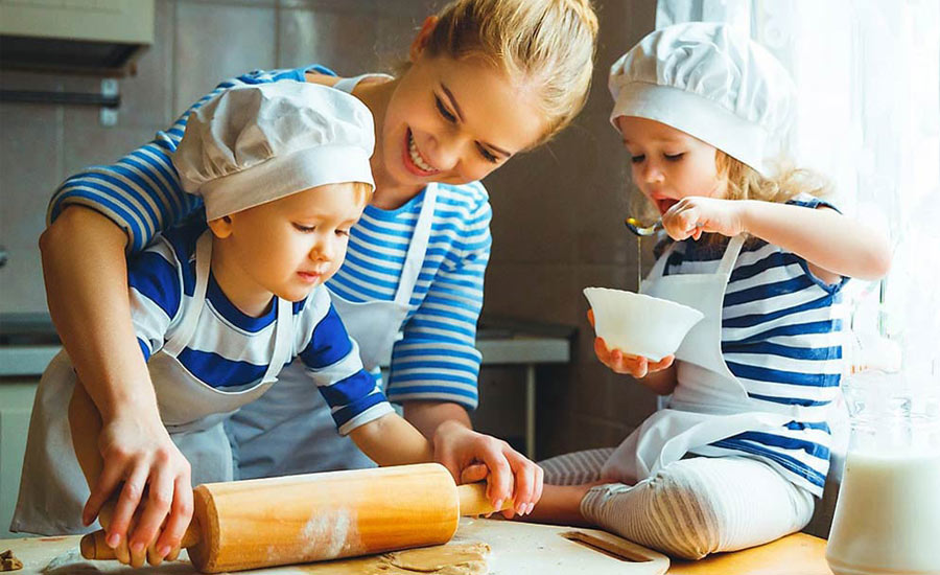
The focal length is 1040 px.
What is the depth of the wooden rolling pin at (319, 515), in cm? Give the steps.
Opposite edges: (183, 545), (493, 506)
Physical span: about 27.7 cm
Apparent span = sqrt((493 - 183)^2 + (545 - 506)^2) = 312 px
Depth = focal length * physical span / apparent span = 1040 * 27.7 / 312 = 92.3 cm
